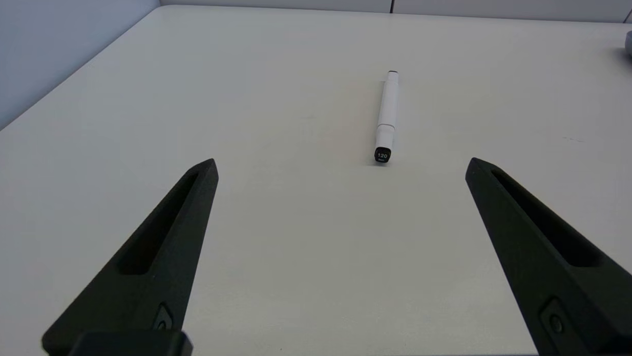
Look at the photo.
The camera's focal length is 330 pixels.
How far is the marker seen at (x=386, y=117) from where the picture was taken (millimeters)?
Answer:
312mm
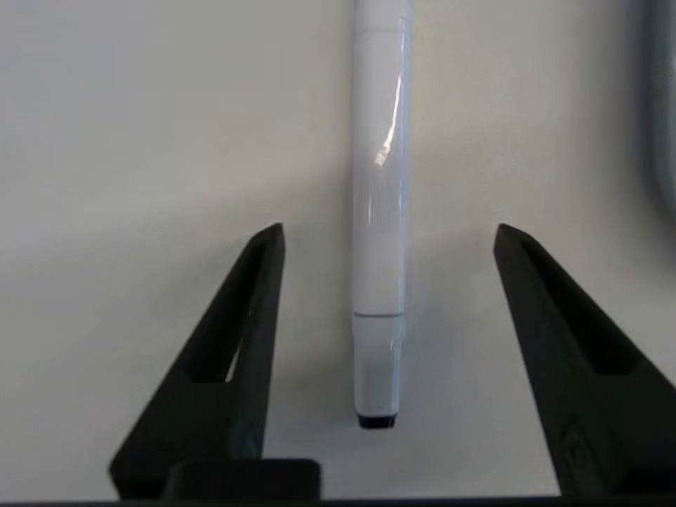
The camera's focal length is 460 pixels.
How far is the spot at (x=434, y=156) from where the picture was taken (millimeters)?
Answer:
154mm
